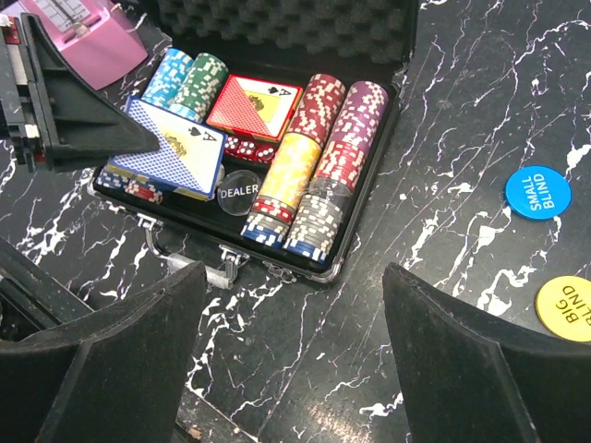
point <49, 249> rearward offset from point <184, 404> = 9.1 centimeters.
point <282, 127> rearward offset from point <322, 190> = 5.2 centimeters.
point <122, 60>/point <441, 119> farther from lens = Point <122, 60>.
